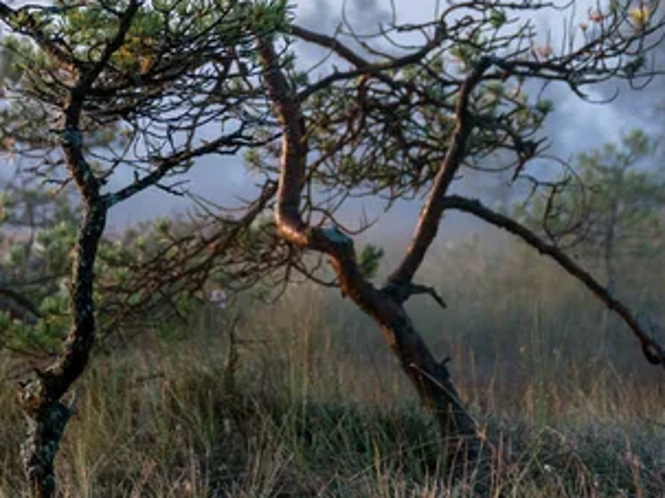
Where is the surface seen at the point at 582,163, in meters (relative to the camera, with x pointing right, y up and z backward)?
(2.82, 0.98, -12.85)

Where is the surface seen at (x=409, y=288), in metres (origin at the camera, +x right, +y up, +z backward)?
(0.36, -0.19, -5.42)

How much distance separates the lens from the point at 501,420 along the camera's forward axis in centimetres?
565

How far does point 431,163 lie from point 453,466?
1995 mm

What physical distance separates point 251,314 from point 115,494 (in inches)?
173

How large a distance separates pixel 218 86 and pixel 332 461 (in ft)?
7.30

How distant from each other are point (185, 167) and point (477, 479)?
2169mm

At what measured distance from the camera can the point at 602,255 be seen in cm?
1247

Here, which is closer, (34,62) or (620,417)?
(34,62)

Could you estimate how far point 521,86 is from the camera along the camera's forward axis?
5.90 m

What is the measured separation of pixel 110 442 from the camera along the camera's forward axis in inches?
191

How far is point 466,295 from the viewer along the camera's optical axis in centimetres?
1224

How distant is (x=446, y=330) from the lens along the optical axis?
11.0 m

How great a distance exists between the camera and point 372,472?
495 centimetres

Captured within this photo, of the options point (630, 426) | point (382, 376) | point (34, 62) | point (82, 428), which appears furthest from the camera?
point (382, 376)

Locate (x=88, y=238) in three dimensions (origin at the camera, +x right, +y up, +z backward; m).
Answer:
(-0.74, 0.03, -3.35)

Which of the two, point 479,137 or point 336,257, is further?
point 479,137

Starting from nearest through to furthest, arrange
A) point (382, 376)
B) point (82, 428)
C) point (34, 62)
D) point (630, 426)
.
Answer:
1. point (34, 62)
2. point (82, 428)
3. point (630, 426)
4. point (382, 376)

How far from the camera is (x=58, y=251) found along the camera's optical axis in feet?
20.7

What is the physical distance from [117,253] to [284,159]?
39.5 inches

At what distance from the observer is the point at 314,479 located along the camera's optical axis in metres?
4.77

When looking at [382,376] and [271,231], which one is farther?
[382,376]

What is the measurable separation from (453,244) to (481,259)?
8.70 ft
